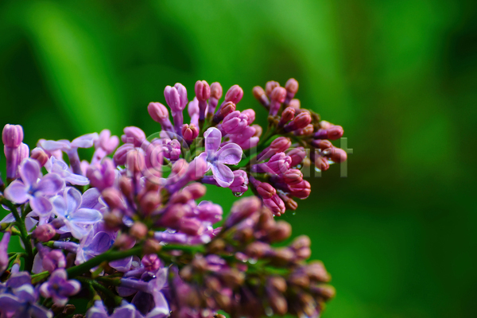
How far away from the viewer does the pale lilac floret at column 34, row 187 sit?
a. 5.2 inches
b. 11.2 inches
a
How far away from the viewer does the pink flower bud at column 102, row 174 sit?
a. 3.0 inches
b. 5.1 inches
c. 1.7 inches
b
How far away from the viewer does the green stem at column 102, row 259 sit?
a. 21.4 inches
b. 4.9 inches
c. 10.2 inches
b
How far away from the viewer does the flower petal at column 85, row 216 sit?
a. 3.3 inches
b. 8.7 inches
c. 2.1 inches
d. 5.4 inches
d
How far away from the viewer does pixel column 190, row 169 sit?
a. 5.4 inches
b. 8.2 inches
a
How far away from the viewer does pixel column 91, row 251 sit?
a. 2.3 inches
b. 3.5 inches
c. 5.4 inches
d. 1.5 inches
c
